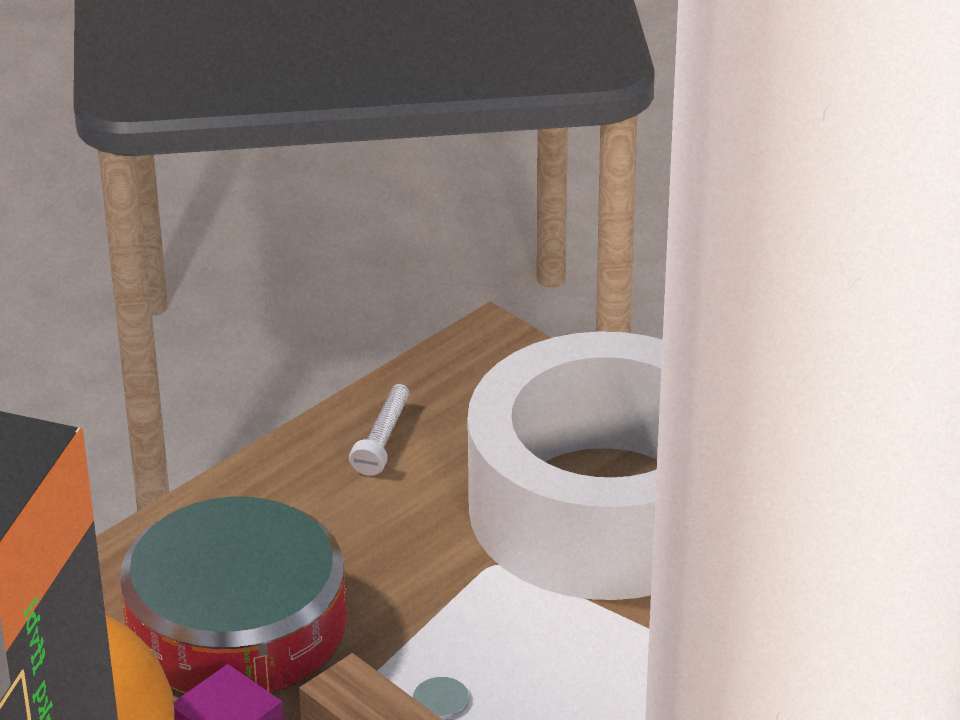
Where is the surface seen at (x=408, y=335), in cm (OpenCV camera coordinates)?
(-6.7, -2.3, 264.7)

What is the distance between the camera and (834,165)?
53.1 centimetres

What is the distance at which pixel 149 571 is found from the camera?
1.073 m

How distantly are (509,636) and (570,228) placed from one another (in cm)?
170.7

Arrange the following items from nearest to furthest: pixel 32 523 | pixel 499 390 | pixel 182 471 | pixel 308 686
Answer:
pixel 32 523, pixel 308 686, pixel 499 390, pixel 182 471

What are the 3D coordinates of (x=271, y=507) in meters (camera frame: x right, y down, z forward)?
(-0.081, 0.057, 1.101)

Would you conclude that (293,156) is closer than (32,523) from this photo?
No

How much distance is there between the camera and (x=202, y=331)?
265.4 centimetres

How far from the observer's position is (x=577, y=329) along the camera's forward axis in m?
2.652

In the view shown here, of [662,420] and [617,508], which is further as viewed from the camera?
[617,508]

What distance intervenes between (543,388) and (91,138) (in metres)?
1.022

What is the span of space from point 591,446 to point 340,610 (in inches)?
6.15

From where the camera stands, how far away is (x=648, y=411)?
116.5 cm

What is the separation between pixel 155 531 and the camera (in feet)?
3.578

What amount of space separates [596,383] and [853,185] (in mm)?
631

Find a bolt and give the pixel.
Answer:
[372,448]

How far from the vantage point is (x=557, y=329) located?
2.652 m

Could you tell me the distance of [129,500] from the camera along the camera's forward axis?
2.462 m
